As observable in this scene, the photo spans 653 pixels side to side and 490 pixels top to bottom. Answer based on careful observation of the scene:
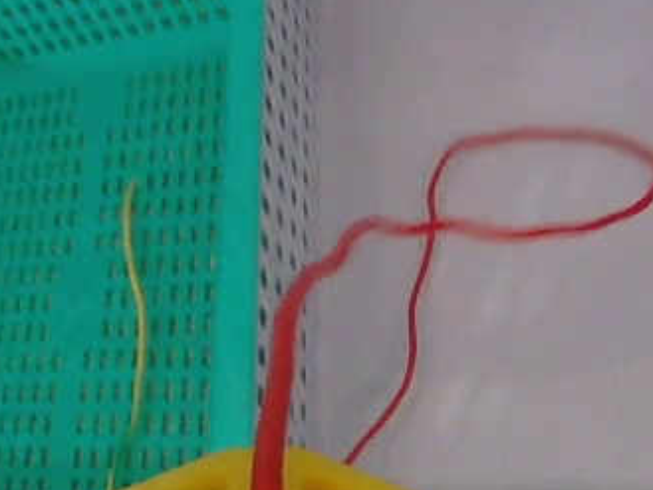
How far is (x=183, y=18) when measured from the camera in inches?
15.88

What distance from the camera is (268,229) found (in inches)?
11.60

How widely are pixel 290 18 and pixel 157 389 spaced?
0.595ft

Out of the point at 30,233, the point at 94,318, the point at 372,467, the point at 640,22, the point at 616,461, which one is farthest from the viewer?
the point at 30,233

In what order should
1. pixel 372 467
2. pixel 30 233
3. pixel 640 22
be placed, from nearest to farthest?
pixel 372 467 < pixel 640 22 < pixel 30 233

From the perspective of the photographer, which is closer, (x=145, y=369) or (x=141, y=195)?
(x=145, y=369)

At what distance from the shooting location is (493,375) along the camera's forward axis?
326mm

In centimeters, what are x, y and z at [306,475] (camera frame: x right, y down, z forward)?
(-0.2, 2.4, 8.4)

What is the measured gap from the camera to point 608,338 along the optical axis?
319mm

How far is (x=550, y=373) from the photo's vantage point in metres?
0.320

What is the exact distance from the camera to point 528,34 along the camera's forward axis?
0.366 meters

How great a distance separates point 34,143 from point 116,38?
0.076 meters

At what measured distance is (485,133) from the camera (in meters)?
0.357

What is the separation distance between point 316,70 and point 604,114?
0.133 m

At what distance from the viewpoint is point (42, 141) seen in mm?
425

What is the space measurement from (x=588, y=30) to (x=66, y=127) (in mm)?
272

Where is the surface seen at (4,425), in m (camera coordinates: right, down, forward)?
(-0.159, 0.090, 0.377)

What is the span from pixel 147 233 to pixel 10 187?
95 millimetres

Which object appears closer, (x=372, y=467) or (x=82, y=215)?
(x=372, y=467)

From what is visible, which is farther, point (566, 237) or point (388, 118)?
point (388, 118)

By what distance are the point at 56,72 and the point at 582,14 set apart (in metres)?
0.282

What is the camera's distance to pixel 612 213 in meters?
0.333

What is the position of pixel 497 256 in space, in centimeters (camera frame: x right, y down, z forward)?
(7.2, 0.5, 33.9)
